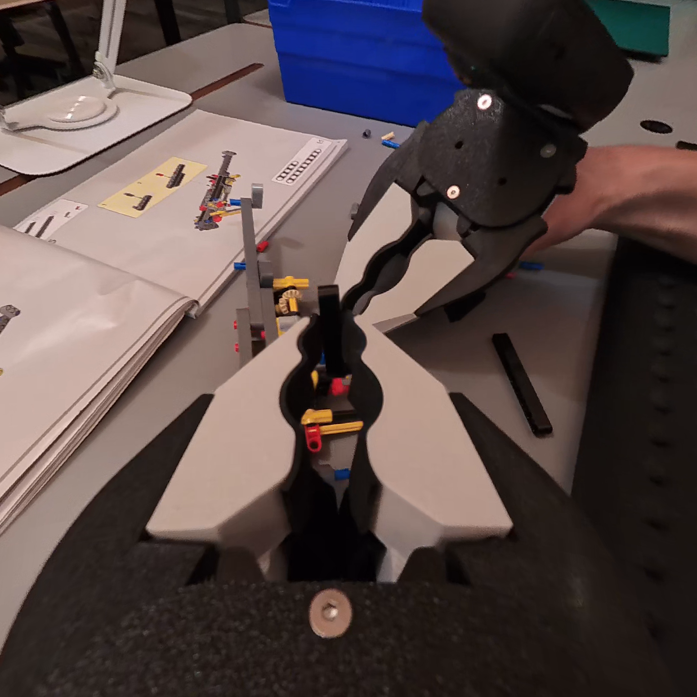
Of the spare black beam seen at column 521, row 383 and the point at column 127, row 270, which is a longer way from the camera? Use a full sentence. Of the spare black beam seen at column 521, row 383 and the point at column 127, row 270, the more distant from the viewpoint is the point at column 127, row 270.
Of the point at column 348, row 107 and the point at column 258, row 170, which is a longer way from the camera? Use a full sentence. Of the point at column 348, row 107 and the point at column 258, row 170, the more distant from the viewpoint is the point at column 348, row 107.
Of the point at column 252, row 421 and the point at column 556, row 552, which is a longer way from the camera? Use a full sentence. Of the point at column 252, row 421 and the point at column 556, row 552, the more distant from the viewpoint is the point at column 252, row 421.
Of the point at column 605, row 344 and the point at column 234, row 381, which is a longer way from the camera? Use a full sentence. Of the point at column 605, row 344 and the point at column 234, row 381, the more distant from the viewpoint is the point at column 605, row 344.
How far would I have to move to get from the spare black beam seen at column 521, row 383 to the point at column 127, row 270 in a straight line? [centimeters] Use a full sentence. The 3D distance between the spare black beam seen at column 521, row 383 and the point at column 127, row 270 comes to 28.1 cm.
